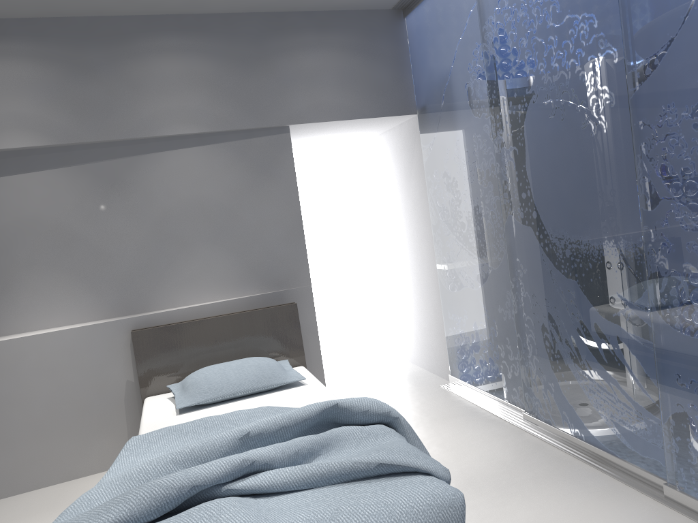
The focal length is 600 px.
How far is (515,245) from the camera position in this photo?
10.9ft

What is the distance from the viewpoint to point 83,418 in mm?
3625

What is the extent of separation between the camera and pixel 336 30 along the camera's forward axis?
4.16 metres

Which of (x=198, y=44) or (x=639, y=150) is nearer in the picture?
(x=639, y=150)

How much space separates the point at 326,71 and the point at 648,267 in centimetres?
258

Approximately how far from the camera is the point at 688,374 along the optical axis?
2271 mm

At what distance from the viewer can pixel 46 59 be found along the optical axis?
3.60m

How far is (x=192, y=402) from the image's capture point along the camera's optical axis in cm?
320

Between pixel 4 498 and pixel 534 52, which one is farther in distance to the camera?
pixel 4 498

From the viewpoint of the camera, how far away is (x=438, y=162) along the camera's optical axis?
4130 millimetres

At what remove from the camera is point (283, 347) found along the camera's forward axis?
12.8ft

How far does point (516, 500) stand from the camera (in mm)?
2652

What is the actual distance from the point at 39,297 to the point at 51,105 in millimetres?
1168

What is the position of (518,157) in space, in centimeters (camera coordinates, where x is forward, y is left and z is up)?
(317, -89, 54)

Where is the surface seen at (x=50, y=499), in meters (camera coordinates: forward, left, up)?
(3.36, 1.66, -1.33)

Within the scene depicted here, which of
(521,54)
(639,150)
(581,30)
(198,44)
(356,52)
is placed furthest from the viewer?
(356,52)

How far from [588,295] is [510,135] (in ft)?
3.13

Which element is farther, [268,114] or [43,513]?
[268,114]

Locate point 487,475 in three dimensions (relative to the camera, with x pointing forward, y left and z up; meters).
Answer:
(2.93, -0.67, -1.04)

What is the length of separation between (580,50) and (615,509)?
76.0 inches

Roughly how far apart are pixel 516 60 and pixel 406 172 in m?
1.77

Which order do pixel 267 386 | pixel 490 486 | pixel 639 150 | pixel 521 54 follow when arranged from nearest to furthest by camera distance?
pixel 639 150 → pixel 490 486 → pixel 521 54 → pixel 267 386

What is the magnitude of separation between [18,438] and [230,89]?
247cm
